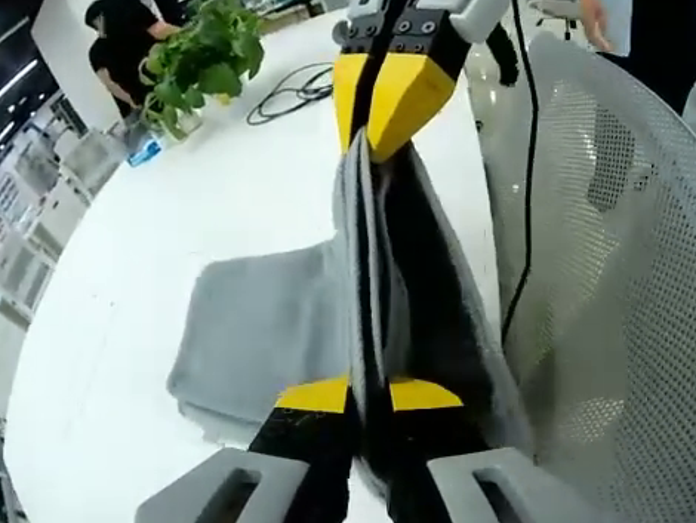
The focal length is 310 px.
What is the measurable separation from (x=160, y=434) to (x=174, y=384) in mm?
67

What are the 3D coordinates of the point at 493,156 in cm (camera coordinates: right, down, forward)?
(17.2, -12.4, 32.9)

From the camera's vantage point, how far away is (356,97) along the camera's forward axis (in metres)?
0.124

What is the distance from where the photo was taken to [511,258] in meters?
0.267

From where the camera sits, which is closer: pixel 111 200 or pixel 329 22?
pixel 111 200

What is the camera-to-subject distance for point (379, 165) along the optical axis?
5.08 inches

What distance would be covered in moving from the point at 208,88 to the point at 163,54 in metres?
0.175

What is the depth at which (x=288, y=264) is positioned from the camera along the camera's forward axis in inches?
13.66

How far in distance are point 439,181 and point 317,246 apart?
0.518 feet

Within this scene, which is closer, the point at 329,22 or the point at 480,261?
the point at 480,261

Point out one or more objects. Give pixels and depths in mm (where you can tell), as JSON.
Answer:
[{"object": "white table", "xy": [213, 185], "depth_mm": 515}, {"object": "potted plant", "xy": [199, 60], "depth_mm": 524}, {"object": "grey towel", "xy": [251, 334], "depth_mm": 312}, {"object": "black cable", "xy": [529, 171]}, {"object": "person", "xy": [132, 15]}]

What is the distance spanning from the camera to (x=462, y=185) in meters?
0.329

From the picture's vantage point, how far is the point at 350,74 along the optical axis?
12.4 centimetres

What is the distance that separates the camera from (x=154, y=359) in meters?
0.339

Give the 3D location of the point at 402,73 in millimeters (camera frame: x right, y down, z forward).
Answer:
(19, -72, 103)

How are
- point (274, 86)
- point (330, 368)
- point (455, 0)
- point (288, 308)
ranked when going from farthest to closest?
point (274, 86) → point (288, 308) → point (330, 368) → point (455, 0)

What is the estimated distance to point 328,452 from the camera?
6.5 centimetres

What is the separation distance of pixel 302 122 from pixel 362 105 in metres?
0.460
